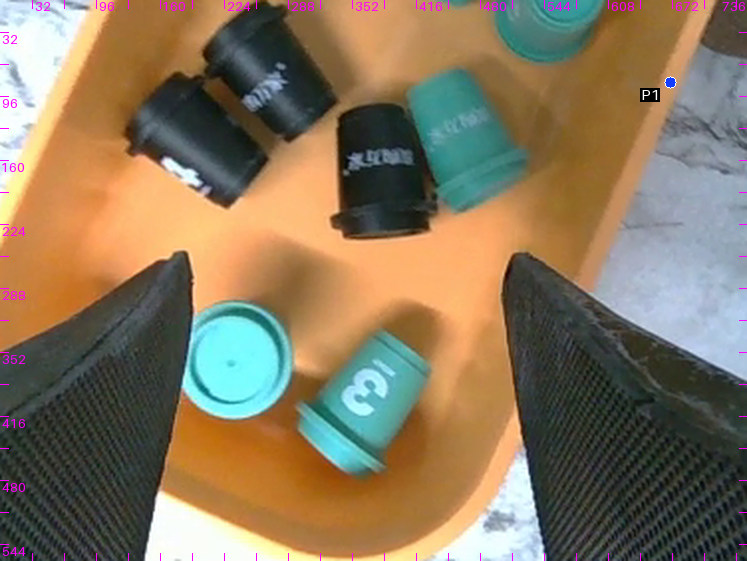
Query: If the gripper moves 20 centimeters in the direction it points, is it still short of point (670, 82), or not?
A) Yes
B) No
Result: B
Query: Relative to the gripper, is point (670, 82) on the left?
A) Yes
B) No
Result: B
